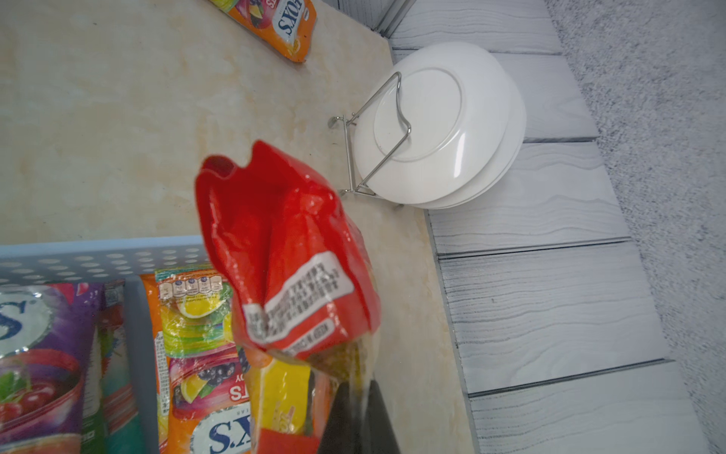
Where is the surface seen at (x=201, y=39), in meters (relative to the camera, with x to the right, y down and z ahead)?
(-0.198, -0.239, 0.322)

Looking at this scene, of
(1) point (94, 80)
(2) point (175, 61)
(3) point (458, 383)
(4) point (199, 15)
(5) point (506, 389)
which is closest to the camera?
(1) point (94, 80)

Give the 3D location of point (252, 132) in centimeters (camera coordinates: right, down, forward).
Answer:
(-13.6, -13.1, 32.7)

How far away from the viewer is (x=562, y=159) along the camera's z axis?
1.104 ft

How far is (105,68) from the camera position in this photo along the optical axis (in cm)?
25.8

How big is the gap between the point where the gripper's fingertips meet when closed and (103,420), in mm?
199

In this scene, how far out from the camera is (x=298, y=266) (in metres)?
0.07

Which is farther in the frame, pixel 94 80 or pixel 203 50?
pixel 203 50

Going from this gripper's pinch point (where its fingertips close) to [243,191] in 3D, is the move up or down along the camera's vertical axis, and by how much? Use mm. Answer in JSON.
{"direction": "up", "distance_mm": 65}

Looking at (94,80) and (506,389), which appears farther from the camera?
(506,389)

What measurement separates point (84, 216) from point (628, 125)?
1.856 ft

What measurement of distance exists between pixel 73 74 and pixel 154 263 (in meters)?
0.20

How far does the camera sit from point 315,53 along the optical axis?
0.43 m

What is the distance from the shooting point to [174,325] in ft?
0.63

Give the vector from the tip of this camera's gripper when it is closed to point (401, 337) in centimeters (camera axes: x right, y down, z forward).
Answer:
(6.3, 8.0, 27.8)

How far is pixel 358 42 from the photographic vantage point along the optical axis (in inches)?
19.79

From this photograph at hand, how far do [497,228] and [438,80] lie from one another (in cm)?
21.5

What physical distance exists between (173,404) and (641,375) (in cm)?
45.1

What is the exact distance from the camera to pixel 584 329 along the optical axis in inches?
12.23

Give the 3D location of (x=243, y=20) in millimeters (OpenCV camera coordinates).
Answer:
(-154, -277, 342)

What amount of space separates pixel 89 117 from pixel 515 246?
0.52 meters

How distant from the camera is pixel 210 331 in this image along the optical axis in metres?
0.20

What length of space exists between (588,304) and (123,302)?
0.48 metres

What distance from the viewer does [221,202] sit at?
7.2 cm

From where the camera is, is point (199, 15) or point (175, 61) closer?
point (175, 61)

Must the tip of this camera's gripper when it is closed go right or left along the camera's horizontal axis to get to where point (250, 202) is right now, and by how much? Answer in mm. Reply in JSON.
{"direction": "left", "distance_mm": 33}

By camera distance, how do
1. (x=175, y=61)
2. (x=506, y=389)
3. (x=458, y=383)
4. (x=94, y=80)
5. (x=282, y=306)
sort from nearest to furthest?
(x=282, y=306) < (x=94, y=80) < (x=175, y=61) < (x=506, y=389) < (x=458, y=383)
